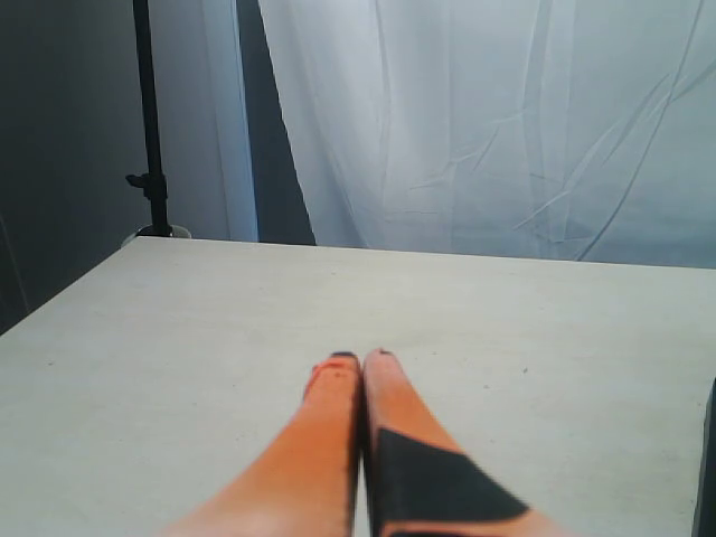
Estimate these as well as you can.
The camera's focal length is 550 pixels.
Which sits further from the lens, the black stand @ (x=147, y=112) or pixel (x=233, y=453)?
The black stand @ (x=147, y=112)
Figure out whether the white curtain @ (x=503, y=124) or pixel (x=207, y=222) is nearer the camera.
The white curtain @ (x=503, y=124)
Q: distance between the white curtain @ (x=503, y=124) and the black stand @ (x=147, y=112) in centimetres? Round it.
About 49 cm
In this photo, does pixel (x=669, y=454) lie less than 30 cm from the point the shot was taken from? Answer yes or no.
No
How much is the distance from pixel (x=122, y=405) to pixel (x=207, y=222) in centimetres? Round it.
About 59 cm
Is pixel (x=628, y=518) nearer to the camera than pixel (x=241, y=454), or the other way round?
Pixel (x=628, y=518)
